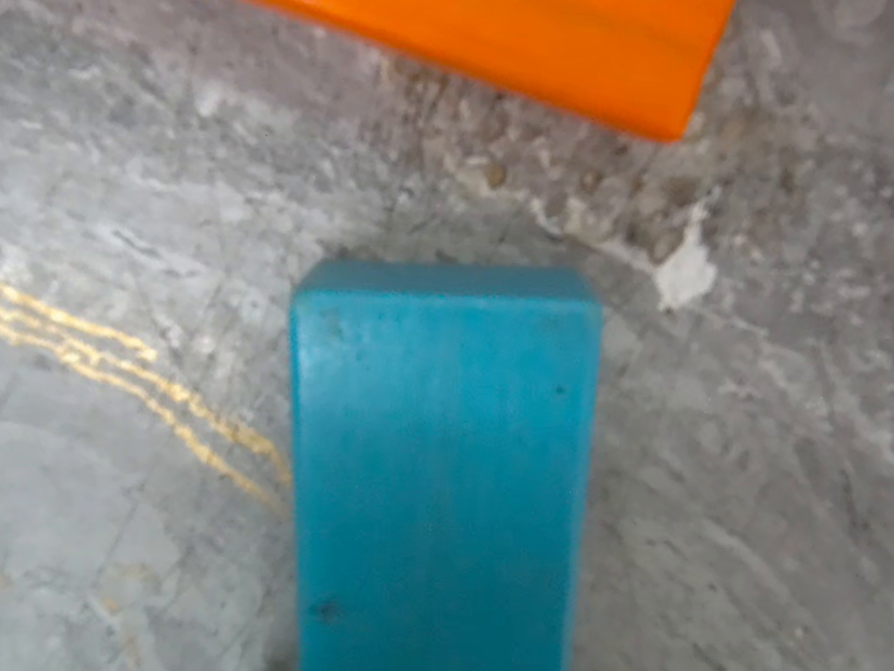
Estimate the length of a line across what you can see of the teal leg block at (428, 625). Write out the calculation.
True size: about 2.8 cm
Edge pixels: (300, 625), (571, 625)
Size in the image = 571 - 300 = 271 px
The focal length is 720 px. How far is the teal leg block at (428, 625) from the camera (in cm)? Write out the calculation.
Distance = focal length * true size / size in the image = 720 * 2.8 / 271 = 7.4 cm
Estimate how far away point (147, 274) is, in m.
0.083
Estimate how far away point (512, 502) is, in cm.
7.1
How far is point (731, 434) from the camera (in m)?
0.084
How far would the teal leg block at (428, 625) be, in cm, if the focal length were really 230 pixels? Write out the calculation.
Distance = focal length * true size / size in the image = 230 * 2.8 / 271 = 2.4 cm
